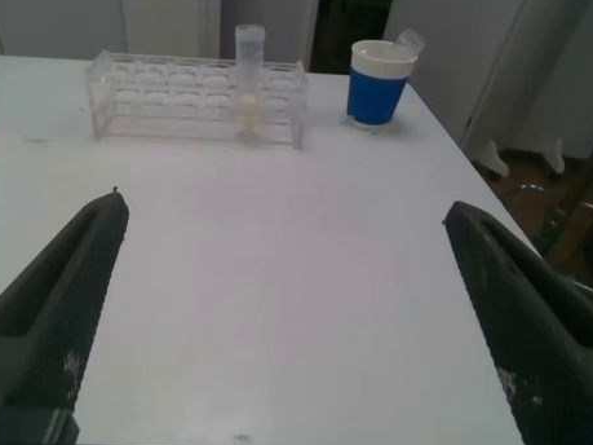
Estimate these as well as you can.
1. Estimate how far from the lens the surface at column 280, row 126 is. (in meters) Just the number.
0.514
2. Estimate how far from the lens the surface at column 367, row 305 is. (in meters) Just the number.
0.323
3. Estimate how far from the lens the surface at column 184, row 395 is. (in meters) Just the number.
0.248
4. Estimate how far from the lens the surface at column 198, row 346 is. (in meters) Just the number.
0.275
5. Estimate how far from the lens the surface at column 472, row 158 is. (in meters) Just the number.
1.859
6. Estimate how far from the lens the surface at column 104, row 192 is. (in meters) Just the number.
0.384
